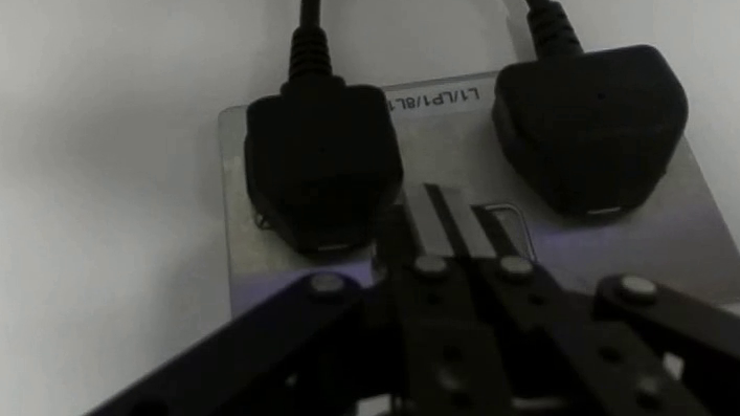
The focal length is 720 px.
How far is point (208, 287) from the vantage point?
216 mm

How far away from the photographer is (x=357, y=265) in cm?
21.8

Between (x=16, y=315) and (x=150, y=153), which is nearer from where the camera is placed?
(x=16, y=315)

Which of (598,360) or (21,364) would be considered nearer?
(598,360)

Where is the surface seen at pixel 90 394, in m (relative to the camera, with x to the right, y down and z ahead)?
(-0.080, 0.053, 0.202)

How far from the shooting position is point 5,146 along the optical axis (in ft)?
0.78

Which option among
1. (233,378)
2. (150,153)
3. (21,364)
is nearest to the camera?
(233,378)

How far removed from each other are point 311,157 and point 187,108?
0.06 metres

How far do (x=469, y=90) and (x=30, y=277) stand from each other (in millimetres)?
155

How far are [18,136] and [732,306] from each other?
22.9 centimetres

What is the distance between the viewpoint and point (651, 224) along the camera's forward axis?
8.85 inches

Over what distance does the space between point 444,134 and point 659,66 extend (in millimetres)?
66

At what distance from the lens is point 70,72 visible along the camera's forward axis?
249 millimetres

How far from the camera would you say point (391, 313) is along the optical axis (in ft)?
0.39

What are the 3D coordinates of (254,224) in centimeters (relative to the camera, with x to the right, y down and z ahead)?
(-3.6, 0.5, 22.2)

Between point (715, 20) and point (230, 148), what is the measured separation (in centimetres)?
17.3

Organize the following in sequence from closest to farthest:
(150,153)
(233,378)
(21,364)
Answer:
(233,378)
(21,364)
(150,153)

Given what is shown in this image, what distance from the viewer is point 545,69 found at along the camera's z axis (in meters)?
0.22

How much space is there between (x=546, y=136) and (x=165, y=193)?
119 mm

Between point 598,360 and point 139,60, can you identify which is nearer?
point 598,360

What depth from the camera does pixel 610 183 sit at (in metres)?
0.21

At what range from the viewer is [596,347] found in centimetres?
10.4

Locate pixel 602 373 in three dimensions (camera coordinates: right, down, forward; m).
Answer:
(0.029, 0.021, 0.098)
